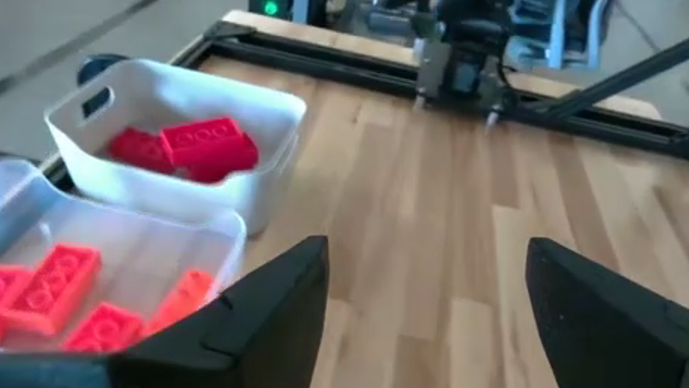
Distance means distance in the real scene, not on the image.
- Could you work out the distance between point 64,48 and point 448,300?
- 260.9 centimetres.
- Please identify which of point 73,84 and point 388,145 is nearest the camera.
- Point 388,145.
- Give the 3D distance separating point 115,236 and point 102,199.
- 4.5 centimetres.
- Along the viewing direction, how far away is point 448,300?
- 42.1 centimetres.
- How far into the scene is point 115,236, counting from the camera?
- 43.2 centimetres.
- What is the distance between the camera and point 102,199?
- 45.5 centimetres.
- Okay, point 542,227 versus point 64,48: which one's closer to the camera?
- Point 542,227.
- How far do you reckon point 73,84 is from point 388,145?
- 208.0 centimetres.
